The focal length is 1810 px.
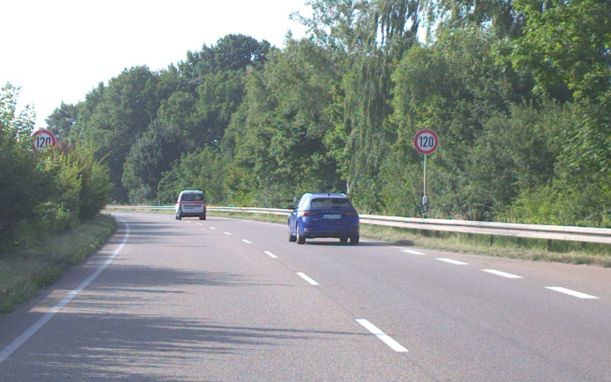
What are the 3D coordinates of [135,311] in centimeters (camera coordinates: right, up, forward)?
(-212, -150, 2256)

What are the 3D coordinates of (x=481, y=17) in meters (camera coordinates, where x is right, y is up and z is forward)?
(6.10, 5.95, 62.78)

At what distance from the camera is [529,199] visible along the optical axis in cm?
5532

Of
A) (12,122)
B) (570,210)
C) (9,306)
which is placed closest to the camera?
(9,306)

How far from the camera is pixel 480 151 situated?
59287 mm

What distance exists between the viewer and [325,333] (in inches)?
764

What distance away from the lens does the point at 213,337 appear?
61.8 feet

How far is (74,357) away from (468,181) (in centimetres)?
4606

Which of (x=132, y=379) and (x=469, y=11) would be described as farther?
(x=469, y=11)

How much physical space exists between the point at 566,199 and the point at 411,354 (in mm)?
35206

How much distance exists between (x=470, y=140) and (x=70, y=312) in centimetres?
3903

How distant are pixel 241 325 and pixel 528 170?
36.8m

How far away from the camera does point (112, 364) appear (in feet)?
51.6

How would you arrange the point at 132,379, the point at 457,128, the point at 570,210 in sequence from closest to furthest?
the point at 132,379 < the point at 570,210 < the point at 457,128

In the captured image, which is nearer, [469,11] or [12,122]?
[12,122]

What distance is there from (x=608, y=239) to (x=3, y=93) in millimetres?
14062

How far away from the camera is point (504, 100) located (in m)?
59.2

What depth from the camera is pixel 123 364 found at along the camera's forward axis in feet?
51.3

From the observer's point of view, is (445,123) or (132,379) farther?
(445,123)

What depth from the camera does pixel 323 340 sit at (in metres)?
18.5

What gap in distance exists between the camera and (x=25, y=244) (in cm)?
3193

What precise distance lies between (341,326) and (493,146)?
37.6 metres

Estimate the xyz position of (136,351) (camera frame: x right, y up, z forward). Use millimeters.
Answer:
(-1607, -1513, 17167)
